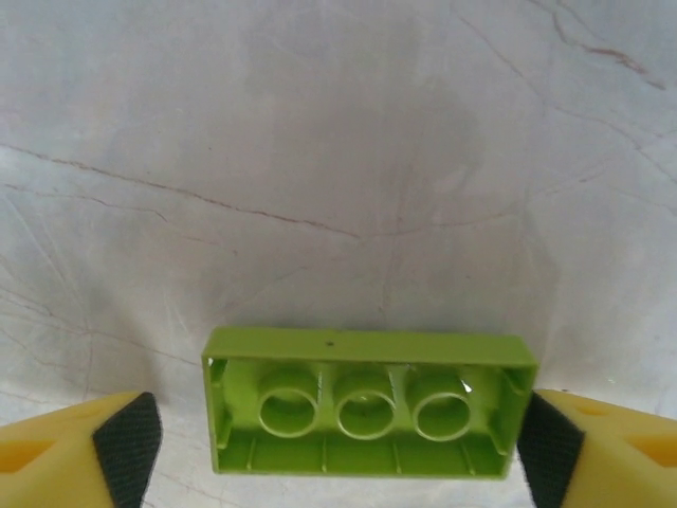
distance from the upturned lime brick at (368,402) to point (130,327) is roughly 5cm
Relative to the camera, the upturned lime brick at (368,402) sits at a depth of 9cm.
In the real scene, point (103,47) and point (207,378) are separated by 6cm, point to point.
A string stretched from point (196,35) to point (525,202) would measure 7cm.
